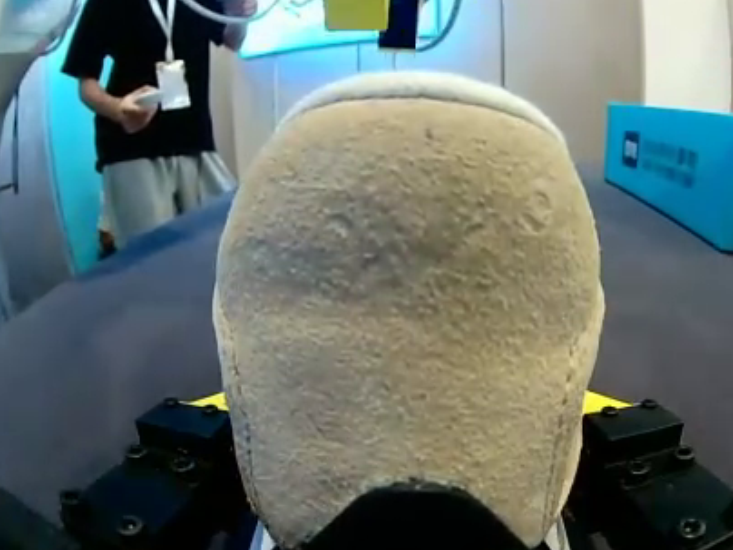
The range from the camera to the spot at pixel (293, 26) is 154 centimeters.
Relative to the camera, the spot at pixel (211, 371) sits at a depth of 18 centimeters.
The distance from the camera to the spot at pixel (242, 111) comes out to 212 centimeters.
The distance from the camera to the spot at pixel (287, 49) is 161 centimeters.
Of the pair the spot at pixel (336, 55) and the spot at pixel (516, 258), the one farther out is the spot at pixel (336, 55).
